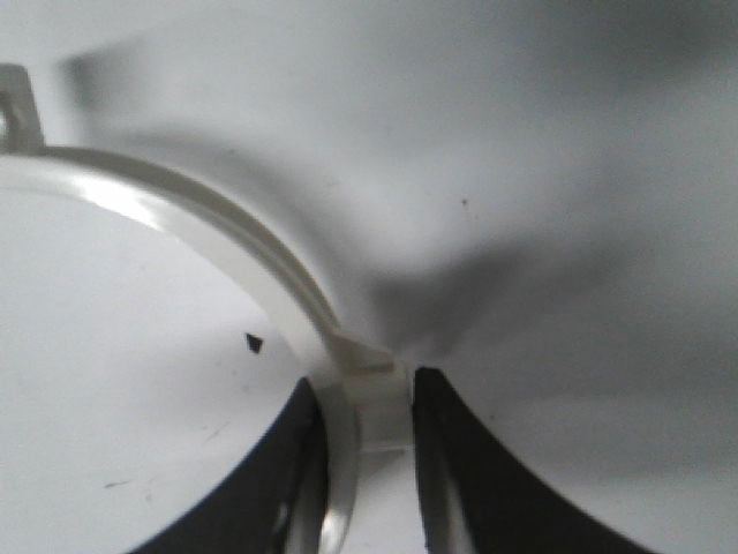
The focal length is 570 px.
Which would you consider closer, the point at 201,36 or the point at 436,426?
the point at 436,426

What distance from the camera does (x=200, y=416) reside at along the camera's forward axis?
0.146 meters

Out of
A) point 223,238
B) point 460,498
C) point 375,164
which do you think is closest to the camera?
point 460,498

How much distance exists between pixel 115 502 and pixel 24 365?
0.144 feet

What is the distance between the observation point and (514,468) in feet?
0.251

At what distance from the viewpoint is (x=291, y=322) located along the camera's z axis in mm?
107

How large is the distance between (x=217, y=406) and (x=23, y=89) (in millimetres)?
84

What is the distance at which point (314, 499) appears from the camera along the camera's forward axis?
7.2 centimetres

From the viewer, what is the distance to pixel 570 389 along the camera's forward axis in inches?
5.51

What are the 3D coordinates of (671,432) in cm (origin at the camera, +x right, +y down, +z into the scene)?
(7.6, 4.2, 14.2)

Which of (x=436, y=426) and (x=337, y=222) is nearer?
(x=436, y=426)

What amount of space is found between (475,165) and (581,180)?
0.078ft

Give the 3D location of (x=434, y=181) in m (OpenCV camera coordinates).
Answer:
(0.016, -0.018, 0.128)

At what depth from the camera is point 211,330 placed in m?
0.139

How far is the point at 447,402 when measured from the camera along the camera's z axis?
0.315ft

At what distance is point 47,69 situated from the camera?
4.91 inches

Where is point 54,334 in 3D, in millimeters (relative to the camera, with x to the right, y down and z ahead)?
(-77, 17, 142)

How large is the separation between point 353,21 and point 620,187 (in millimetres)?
69

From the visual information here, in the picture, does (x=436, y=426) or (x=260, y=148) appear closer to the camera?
(x=436, y=426)

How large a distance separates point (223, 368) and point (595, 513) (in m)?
0.103

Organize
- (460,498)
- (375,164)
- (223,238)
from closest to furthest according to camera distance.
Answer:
(460,498) → (223,238) → (375,164)

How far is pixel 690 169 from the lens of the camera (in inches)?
4.92

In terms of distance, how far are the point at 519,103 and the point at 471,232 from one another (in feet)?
0.098
